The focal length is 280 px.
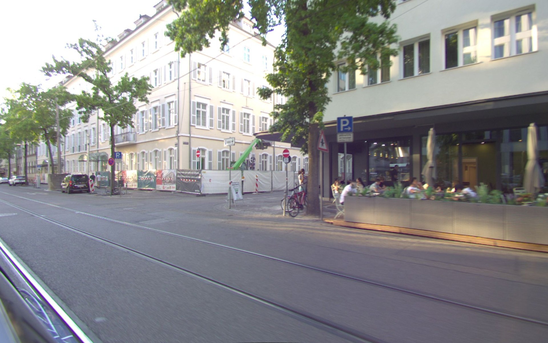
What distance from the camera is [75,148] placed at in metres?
43.4

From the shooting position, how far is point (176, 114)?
24.6 meters

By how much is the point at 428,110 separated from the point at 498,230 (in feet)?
16.0

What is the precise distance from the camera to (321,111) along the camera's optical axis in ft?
31.1

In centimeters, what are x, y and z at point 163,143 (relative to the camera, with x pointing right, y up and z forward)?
(-971, 239, 2617)

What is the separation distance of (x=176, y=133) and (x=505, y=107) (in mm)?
22128

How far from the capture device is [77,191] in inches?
1054

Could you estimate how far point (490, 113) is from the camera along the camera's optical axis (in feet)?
32.8

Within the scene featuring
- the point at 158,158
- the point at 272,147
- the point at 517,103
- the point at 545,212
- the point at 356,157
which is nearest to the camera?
the point at 545,212

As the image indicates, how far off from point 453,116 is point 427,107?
1558mm

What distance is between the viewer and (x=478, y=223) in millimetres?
6472

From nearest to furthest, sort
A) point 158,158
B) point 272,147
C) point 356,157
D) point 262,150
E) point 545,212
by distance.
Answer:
point 545,212, point 356,157, point 158,158, point 262,150, point 272,147

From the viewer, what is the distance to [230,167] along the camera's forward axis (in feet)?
85.8

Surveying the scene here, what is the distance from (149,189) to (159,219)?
18.0 metres

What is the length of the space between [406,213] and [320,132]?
373 cm

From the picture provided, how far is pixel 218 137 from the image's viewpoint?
27.3 metres

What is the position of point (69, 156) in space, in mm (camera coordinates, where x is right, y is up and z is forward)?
(-31748, 2179, 45169)

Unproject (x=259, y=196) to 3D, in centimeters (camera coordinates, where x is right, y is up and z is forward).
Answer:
(-82, -194, 2207)

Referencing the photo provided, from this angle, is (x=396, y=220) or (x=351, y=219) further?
(x=351, y=219)

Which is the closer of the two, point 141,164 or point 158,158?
point 158,158

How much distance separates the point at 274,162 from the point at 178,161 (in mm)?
12120

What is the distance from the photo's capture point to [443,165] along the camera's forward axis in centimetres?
1558

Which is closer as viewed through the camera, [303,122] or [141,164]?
[303,122]
